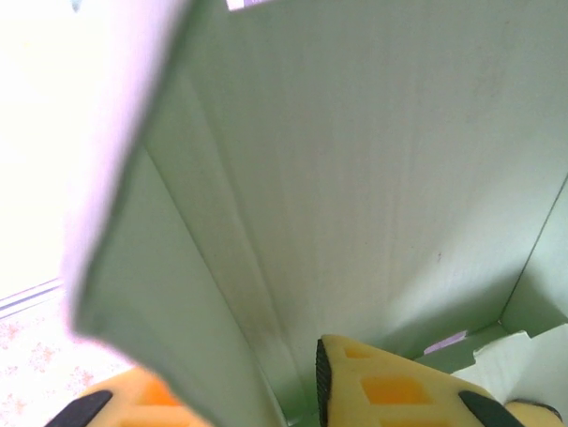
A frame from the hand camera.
- How big is the depth gap between the surface at 7,297 and the surface at 7,152?
[a] 29.7 centimeters
[b] 14.7 centimeters
[c] 60.2 centimeters
[d] 7.3 centimeters
- [a]
- How far is the surface at 40,98 away from the surface at 39,253?
[a] 36.3 centimeters
[b] 15.5 centimeters
[c] 23.7 centimeters
- [a]
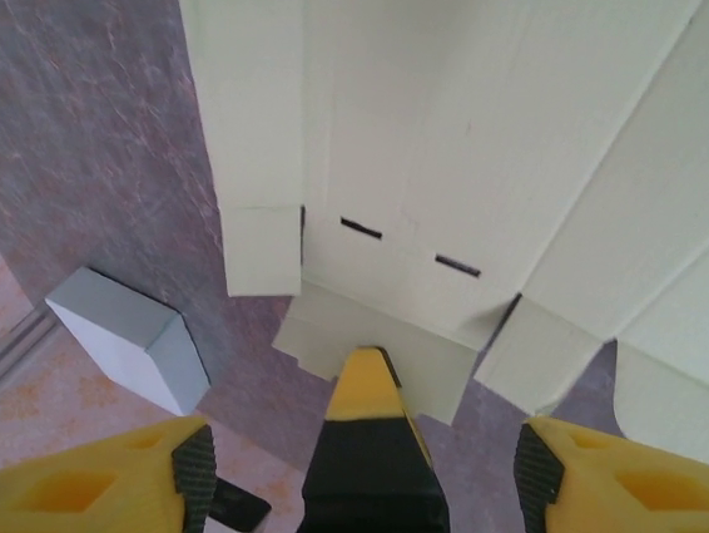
- How far is the surface at 454,116 away from the surface at 286,279?
[a] 7.4 centimeters
[b] 12.1 centimeters
- [b]
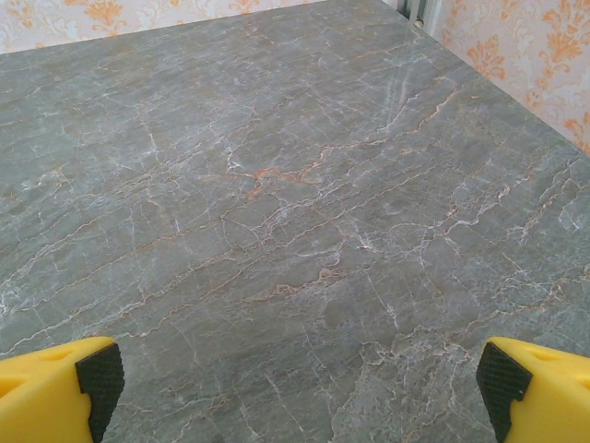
- How far is the surface at 282,205 away from the surface at 386,373?
[a] 29.8 centimeters
[b] 10.7 centimeters
[c] 17.9 centimeters
[d] 6.4 centimeters
- [b]
